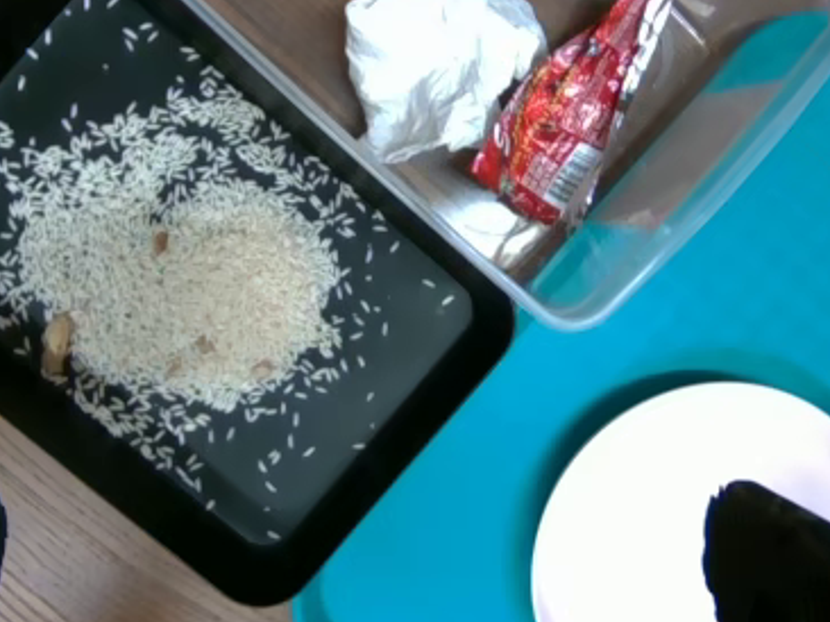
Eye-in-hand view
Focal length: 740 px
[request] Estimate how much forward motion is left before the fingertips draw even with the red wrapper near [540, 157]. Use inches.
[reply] 9.9 in
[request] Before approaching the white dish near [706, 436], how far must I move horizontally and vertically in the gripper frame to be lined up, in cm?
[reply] Right by 17.7 cm, then down by 17.8 cm
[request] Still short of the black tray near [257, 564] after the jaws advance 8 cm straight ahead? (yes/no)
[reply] Yes
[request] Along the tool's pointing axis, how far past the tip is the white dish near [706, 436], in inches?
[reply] 8.8 in
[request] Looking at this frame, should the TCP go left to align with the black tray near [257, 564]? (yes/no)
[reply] Yes
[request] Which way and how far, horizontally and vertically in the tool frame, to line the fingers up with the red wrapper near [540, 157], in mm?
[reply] Right by 83 mm, then down by 39 mm
